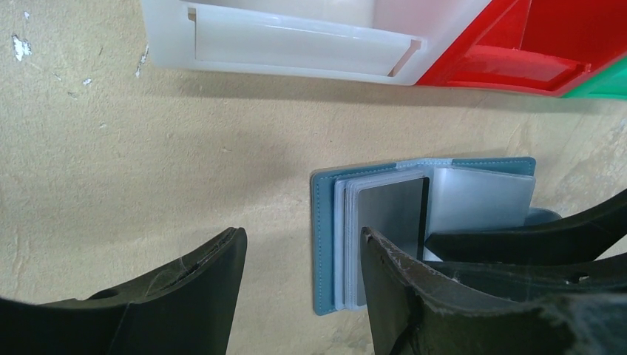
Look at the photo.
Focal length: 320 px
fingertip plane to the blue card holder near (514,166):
0.097 m
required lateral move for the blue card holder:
right
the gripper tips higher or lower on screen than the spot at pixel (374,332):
higher
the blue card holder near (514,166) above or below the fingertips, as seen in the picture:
above
